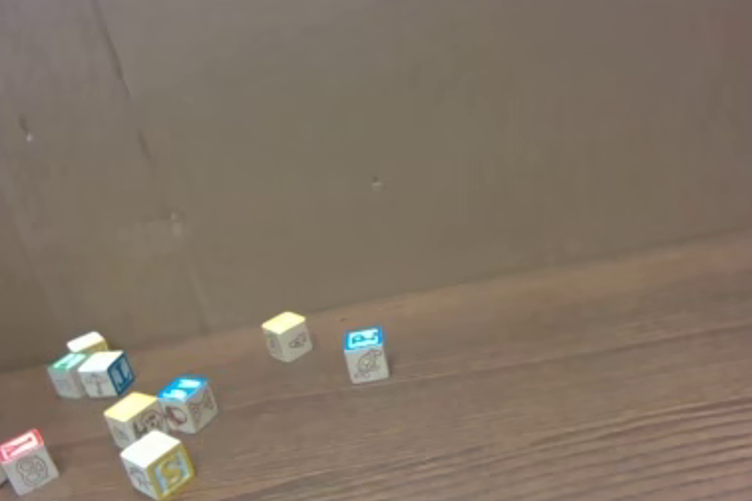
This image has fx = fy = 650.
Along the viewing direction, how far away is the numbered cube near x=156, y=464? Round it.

Depth: 41 cm.

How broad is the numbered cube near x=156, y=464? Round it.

It measures about 4 cm.

